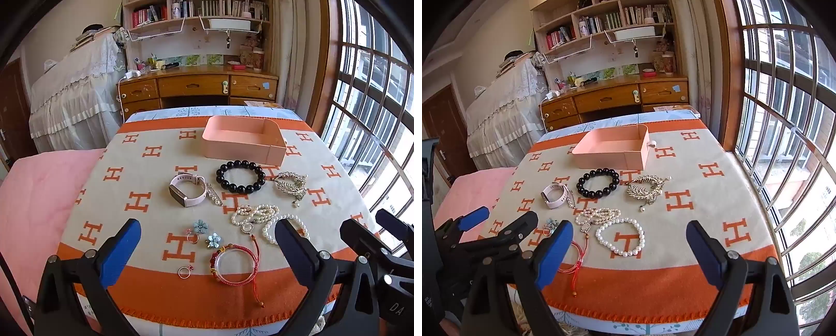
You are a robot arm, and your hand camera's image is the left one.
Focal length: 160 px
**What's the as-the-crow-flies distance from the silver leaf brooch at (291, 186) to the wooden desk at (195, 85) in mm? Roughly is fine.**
964

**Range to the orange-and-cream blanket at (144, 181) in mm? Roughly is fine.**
307

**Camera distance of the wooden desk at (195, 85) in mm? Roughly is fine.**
965

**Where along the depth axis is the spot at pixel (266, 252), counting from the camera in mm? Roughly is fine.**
200

